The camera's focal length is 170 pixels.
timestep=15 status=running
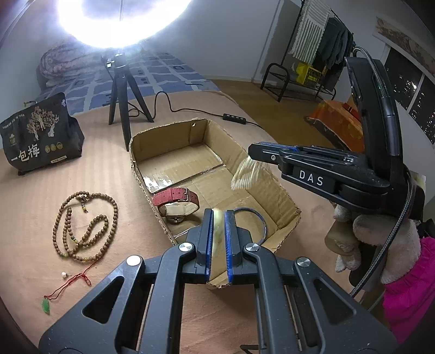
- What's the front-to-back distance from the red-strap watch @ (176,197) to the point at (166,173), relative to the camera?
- around 86 millimetres
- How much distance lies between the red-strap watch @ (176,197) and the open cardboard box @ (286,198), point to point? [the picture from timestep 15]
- around 158 millimetres
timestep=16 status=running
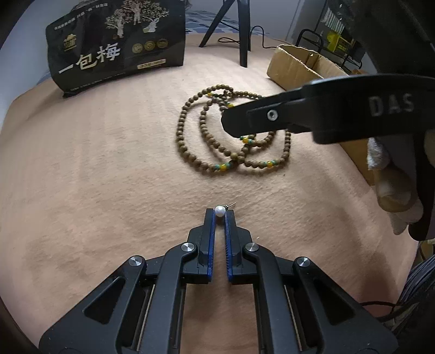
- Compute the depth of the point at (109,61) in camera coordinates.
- around 173 millimetres
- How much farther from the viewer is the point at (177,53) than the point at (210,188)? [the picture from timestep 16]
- around 82 millimetres
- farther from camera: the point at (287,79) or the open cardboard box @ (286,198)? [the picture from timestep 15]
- the point at (287,79)
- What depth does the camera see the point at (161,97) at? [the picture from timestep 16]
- around 183 millimetres
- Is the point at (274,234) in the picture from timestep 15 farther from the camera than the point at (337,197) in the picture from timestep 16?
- yes
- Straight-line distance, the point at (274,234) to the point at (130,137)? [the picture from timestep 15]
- around 333 millimetres
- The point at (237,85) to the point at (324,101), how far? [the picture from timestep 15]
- around 933 millimetres
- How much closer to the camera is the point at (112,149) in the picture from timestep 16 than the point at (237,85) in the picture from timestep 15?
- 1533 millimetres
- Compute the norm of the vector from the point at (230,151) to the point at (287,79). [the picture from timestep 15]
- around 1584 millimetres
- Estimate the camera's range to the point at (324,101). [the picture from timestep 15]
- around 1220 millimetres
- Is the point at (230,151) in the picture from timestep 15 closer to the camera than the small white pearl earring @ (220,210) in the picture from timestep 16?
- no
